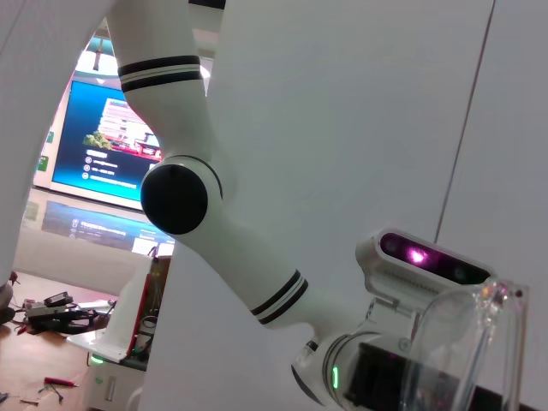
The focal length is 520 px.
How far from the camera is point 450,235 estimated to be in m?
0.725

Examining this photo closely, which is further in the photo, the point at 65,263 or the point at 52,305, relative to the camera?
the point at 65,263

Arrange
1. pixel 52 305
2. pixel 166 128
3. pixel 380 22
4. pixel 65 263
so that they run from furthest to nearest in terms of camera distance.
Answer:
1. pixel 65 263
2. pixel 52 305
3. pixel 380 22
4. pixel 166 128

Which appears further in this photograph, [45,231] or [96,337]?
[45,231]

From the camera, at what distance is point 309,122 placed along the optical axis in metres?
0.752

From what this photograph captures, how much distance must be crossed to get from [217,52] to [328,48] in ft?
0.542

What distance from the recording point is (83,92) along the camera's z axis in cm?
534.0

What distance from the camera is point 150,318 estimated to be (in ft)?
6.661

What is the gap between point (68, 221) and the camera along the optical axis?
4.598 metres

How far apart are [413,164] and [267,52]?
267mm

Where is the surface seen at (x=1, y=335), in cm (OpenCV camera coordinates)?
(-136.4, 62.6, 256.4)

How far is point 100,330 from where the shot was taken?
7.367 feet

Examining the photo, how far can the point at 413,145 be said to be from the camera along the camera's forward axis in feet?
2.394

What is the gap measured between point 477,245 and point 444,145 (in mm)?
146

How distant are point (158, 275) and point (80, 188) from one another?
3.801 metres

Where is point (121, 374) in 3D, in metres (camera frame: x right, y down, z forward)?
(-0.601, 0.634, 1.983)

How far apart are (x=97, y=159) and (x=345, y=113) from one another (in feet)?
16.632

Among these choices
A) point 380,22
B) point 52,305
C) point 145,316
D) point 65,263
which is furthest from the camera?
point 65,263

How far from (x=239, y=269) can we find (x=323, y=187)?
34.2 cm

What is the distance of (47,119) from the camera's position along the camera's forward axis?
0.960 ft

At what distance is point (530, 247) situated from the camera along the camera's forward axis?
28.01 inches

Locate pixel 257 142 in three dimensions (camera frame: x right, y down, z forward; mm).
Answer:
(-33, -96, 765)

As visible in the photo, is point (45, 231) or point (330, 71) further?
point (45, 231)
